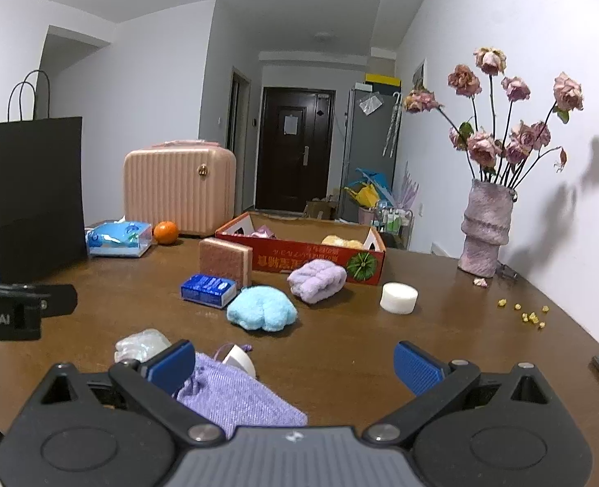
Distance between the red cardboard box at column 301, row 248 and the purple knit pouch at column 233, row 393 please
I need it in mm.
Approx. 364 millimetres
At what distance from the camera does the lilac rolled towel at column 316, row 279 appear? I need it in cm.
Approx. 46.9 centimetres
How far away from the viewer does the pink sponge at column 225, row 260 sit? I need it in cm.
Approx. 49.8 centimetres
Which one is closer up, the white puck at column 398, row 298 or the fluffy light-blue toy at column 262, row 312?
The fluffy light-blue toy
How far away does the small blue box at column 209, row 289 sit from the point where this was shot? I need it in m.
Approx. 0.439 metres
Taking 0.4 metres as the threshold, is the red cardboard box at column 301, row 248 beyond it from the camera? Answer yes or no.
Yes
